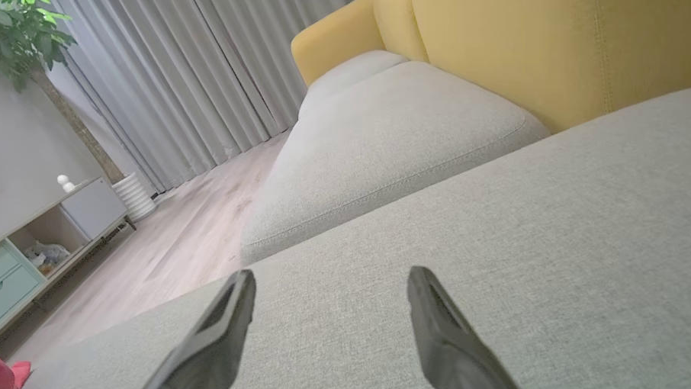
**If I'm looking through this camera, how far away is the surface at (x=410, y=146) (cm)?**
64.0

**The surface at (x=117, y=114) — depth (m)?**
3.647

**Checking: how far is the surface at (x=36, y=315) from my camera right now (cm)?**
208.7

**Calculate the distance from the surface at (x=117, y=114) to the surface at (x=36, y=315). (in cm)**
218.6

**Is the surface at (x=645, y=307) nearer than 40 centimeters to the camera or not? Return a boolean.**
true

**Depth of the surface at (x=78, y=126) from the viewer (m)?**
2.995

